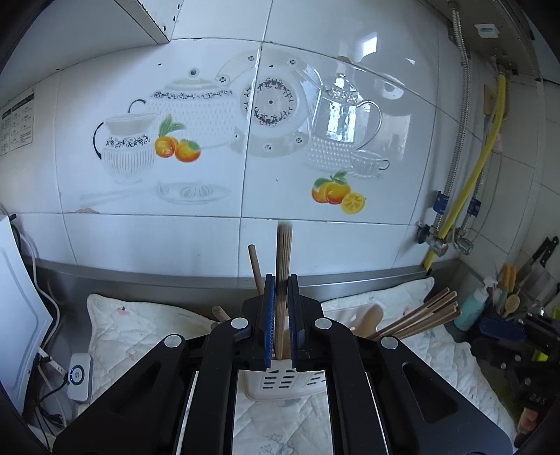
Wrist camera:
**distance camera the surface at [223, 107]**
The camera is 0.235 m from the surface at [223, 107].

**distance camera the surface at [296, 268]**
The camera is 0.372 m from the surface at [296, 268].

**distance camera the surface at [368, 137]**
The camera is 0.295 m from the surface at [368, 137].

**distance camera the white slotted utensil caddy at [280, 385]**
The camera is 0.228 m from the white slotted utensil caddy at [280, 385].

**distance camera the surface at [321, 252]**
The camera is 0.369 m from the surface at [321, 252].

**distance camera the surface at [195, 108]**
The camera is 0.227 m from the surface at [195, 108].

